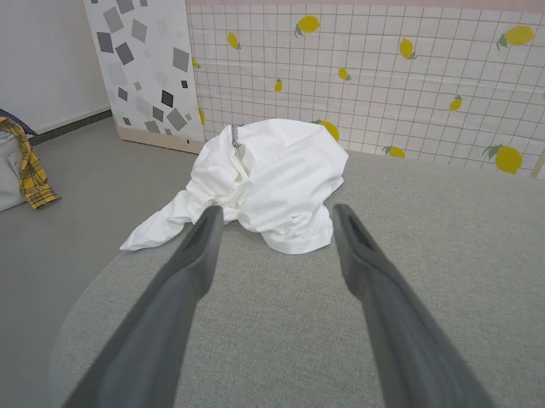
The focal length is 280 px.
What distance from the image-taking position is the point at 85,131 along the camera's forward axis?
1663 mm

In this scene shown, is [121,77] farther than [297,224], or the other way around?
[121,77]

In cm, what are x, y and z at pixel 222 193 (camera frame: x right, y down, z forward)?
(-6.0, -1.3, 33.4)

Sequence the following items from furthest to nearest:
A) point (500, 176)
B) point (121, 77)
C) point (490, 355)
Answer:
1. point (121, 77)
2. point (500, 176)
3. point (490, 355)

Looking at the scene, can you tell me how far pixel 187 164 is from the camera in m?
1.282

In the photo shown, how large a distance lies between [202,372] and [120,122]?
1.515 metres

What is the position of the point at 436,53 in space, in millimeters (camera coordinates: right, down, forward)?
(489, -451, 806)

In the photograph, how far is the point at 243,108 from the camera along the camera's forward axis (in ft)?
3.679

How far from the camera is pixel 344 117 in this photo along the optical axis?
1001 mm

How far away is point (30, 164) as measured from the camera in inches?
38.78

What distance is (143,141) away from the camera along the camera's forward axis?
56.32 inches

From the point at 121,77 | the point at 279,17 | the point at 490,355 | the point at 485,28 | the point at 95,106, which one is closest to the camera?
the point at 490,355

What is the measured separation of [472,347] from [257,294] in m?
0.189

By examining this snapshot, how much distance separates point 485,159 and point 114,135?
5.904ft

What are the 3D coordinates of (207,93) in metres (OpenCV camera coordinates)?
(-0.271, -0.467, 1.138)

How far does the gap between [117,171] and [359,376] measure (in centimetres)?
132.0

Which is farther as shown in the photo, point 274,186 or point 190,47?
point 190,47

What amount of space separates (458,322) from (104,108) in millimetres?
2090

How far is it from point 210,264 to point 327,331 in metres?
0.194

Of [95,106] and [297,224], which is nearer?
[297,224]

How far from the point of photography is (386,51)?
84.6 centimetres

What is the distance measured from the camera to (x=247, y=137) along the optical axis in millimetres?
359

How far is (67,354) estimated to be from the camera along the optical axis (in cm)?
26.3
